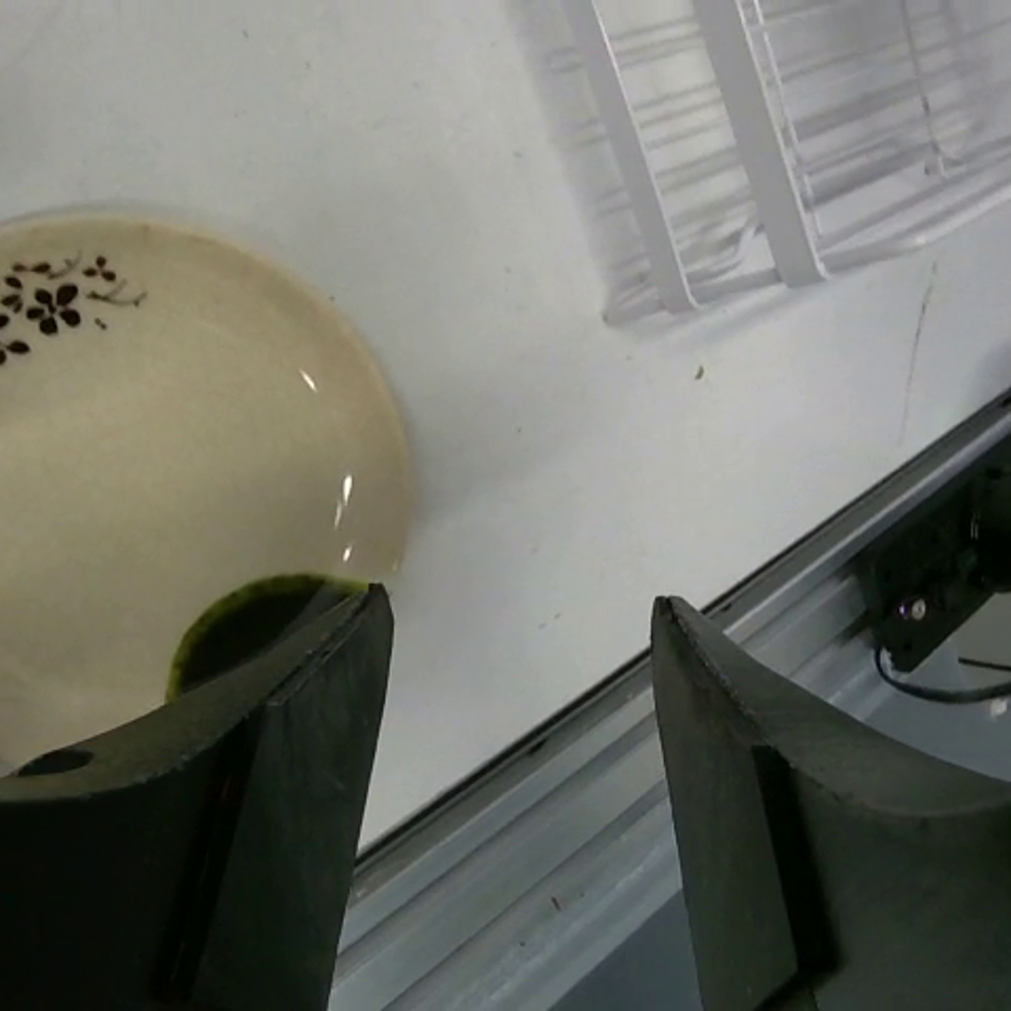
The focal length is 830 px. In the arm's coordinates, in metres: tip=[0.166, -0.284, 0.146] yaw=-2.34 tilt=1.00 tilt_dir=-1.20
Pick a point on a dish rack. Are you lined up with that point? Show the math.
Dish rack: at (744, 116)
Where the gripper would land, going straight down: (301, 559)
Offset right in the image ≈ 0.087 m
Offset up in the image ≈ 0.124 m
Image right, in the arm's axes = (cos(yaw), sin(yaw)) = (cos(-2.34), sin(-2.34)) = (-0.696, -0.718)
Image up, in the arm's axes = (-sin(yaw), cos(yaw)) = (0.718, -0.696)
Move = offset right × image right + offset up × image up = 0.087 × (-0.696, -0.718) + 0.124 × (0.718, -0.696) = (0.028, -0.149) m
Target = tip + move = (0.166, -0.284) + (0.028, -0.149) = (0.194, -0.433) m
Distance to move = √(0.028² + (-0.149)²) = 0.152 m
Lined up (within 0.02 m)? 0.152 ≥ 0.02, so no
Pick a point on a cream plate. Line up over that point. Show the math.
Cream plate: at (135, 426)
Where the gripper would land, going straight down: (301, 559)
Offset right in the image ≈ -0.048 m
Offset up in the image ≈ 0.040 m
Image right, in the arm's axes = (cos(yaw), sin(yaw)) = (cos(-2.34), sin(-2.34)) = (-0.696, -0.718)
Image up, in the arm's axes = (-sin(yaw), cos(yaw)) = (0.718, -0.696)
Move = offset right × image right + offset up × image up = -0.048 × (-0.696, -0.718) + 0.040 × (0.718, -0.696) = (0.062, 0.007) m
Target = tip + move = (0.166, -0.284) + (0.062, 0.007) = (0.228, -0.277) m
Distance to move = √(0.062² + 0.007²) = 0.062 m
Already lined up (within 0.02 m)? 0.062 ≥ 0.02, so no
